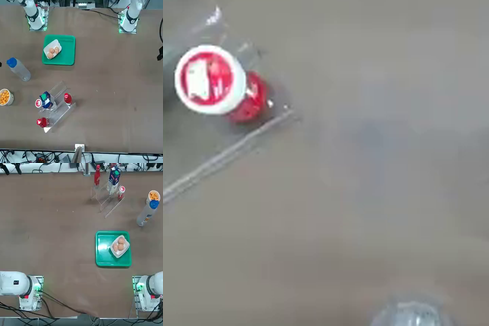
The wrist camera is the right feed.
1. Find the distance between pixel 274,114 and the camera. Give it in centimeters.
Roughly 59.7 cm.
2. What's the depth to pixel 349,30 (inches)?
Roughly 23.1 in.
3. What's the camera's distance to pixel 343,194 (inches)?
Roughly 23.0 in.
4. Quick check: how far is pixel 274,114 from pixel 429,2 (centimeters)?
Roughly 19.1 cm.
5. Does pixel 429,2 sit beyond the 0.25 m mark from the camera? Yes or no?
Yes.
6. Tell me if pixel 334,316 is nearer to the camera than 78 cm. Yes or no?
Yes.
